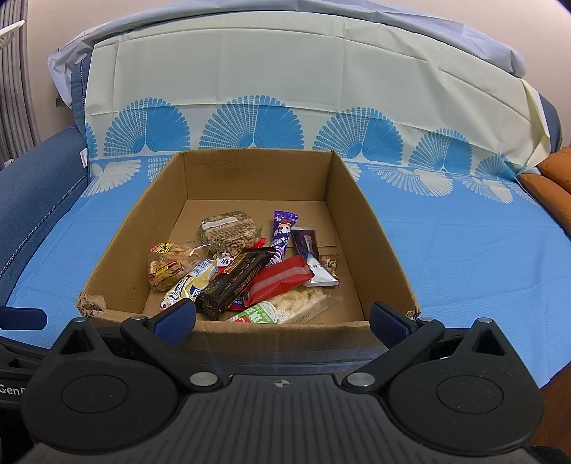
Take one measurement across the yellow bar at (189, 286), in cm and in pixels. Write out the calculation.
Real size: about 2.6 cm
Edge pixels: (182, 278), (197, 295)
Size in the image = sqrt((197 - 182)^2 + (295 - 278)^2) = 23 px
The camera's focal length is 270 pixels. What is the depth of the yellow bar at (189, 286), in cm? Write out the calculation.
Distance = focal length * real size / size in the image = 270 * 2.6 / 23 = 30.5 cm
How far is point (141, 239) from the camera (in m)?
0.299
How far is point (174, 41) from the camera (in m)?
0.517
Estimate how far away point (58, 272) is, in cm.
34.9
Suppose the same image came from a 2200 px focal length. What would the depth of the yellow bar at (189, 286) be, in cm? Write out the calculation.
Distance = focal length * real size / size in the image = 2200 * 2.6 / 23 = 248.7 cm
